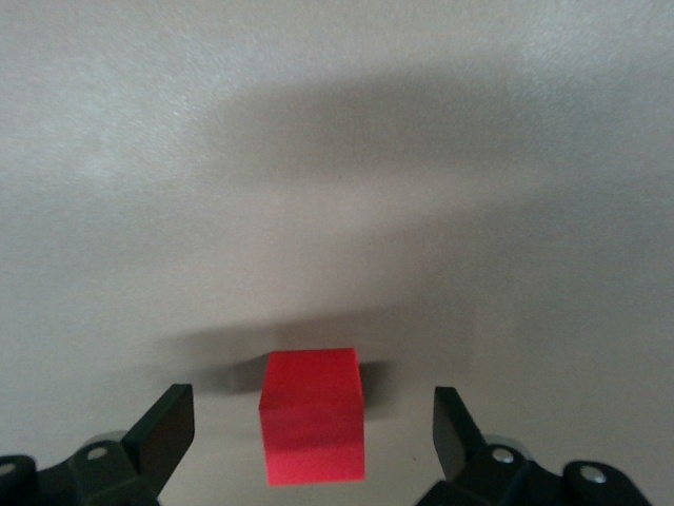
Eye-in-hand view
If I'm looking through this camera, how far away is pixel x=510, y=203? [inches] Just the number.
5.4
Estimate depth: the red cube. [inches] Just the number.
5.1
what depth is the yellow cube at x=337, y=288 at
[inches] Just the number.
no yellow cube in view
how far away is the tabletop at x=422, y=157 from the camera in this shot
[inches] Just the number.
5.2
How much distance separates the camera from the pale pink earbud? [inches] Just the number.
not in this picture
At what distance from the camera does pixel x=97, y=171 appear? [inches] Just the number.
5.1
